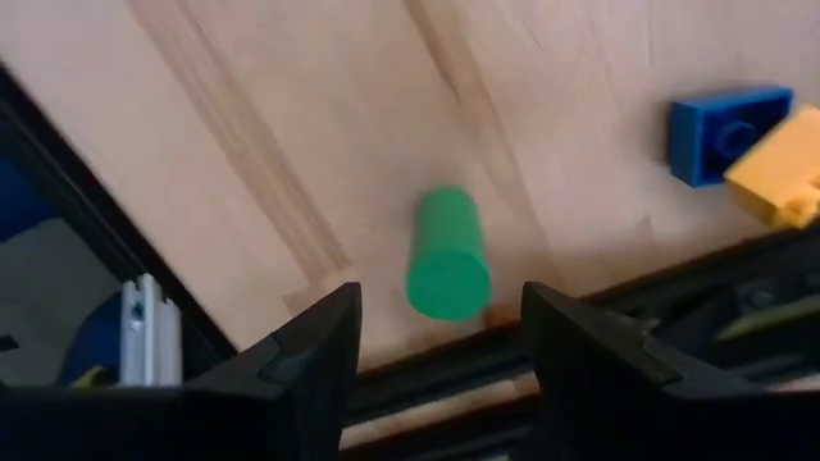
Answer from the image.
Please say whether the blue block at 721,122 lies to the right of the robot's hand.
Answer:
Yes.
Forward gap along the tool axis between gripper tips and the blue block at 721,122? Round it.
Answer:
6 centimeters.
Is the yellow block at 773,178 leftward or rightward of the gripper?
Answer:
Right.
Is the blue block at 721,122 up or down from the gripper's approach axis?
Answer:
Up.
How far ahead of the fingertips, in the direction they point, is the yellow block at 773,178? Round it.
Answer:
4 centimeters.
